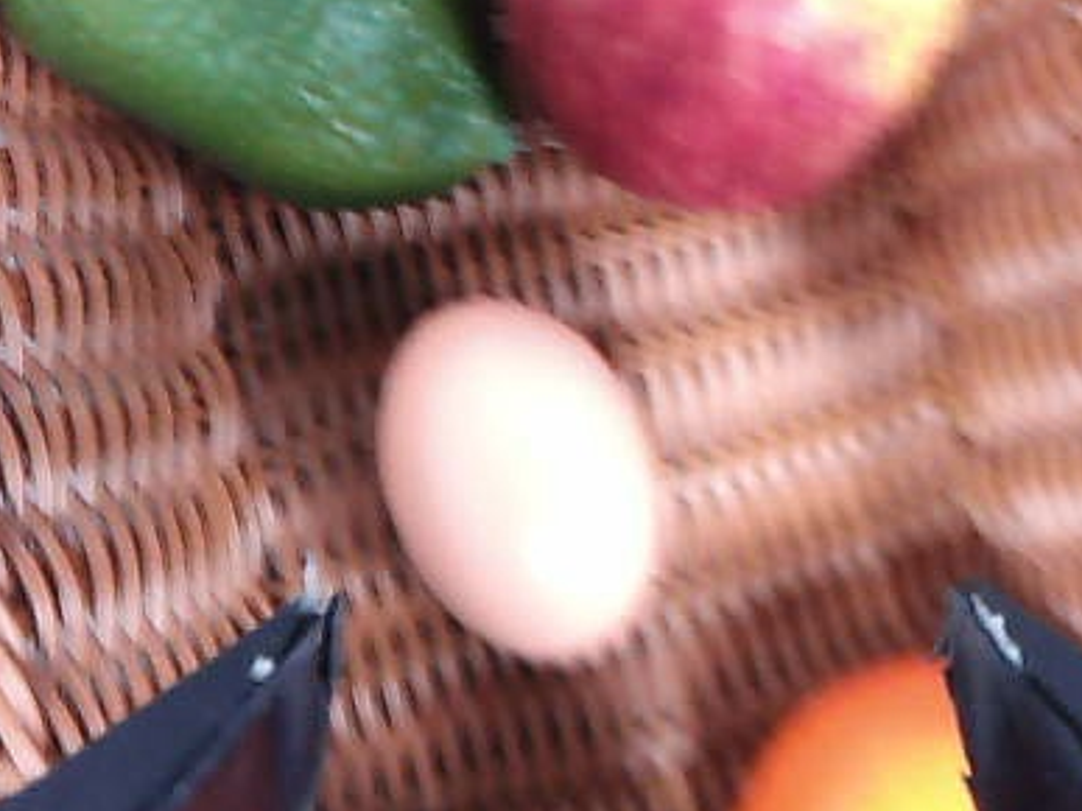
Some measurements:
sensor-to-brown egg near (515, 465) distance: 195 millimeters
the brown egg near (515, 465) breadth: 44 millimeters
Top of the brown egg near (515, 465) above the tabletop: 50 millimeters
